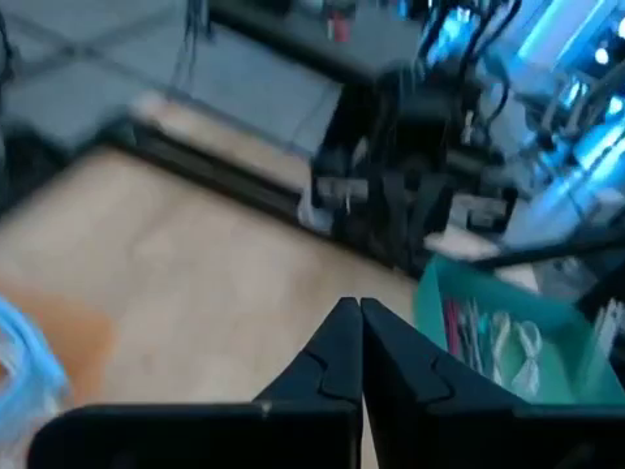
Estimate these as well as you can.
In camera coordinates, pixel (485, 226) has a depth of 39 centimeters.
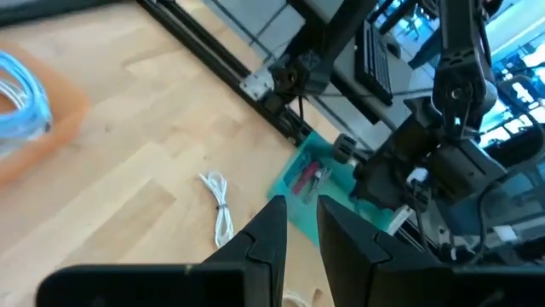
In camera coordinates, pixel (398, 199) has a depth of 41 centimeters.
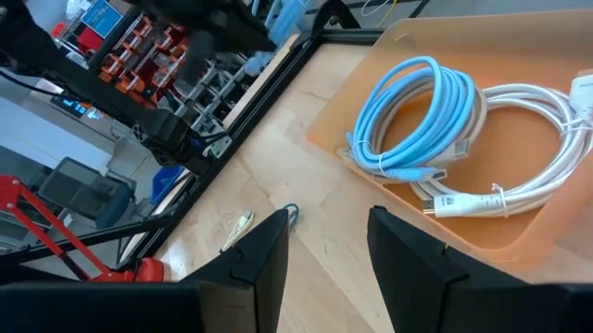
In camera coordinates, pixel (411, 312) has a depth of 7 centimeters.
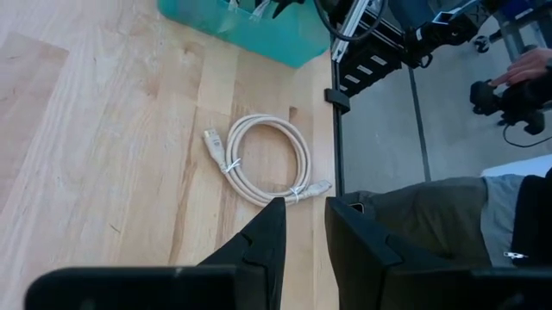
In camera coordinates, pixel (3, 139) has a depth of 25 centimeters.
